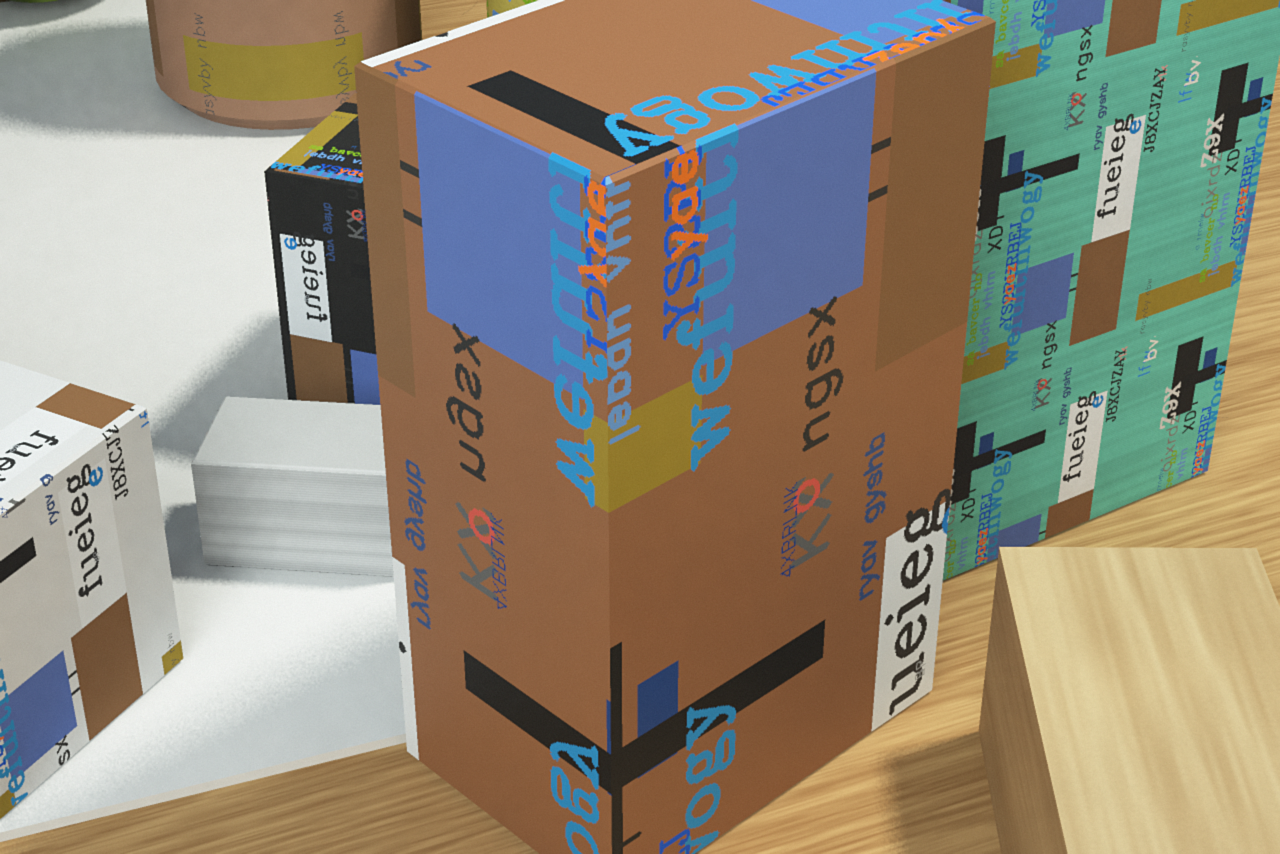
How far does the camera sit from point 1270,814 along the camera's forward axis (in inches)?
13.91

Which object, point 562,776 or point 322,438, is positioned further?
point 322,438

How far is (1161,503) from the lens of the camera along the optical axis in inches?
20.11

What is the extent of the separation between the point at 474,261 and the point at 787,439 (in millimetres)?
66

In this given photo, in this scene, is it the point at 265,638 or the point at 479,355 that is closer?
the point at 479,355

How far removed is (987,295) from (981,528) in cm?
6.2

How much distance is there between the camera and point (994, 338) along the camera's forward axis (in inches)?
17.89

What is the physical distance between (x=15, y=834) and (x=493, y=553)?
0.379 feet

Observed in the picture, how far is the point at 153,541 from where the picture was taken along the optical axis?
1.430 feet

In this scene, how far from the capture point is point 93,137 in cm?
67.7

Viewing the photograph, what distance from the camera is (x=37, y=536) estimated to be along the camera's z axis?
0.403 meters

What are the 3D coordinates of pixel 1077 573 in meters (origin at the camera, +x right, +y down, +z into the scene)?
(0.084, 0.028, 0.409)

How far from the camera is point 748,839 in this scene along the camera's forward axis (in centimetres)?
41.5

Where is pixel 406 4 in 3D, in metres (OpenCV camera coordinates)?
(-0.074, -0.135, 0.684)

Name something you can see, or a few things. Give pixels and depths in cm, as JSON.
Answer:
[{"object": "block", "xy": [294, 487], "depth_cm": 47.1}]

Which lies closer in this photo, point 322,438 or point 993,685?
point 993,685

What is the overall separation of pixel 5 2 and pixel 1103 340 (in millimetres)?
465

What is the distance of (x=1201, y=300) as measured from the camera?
488 millimetres
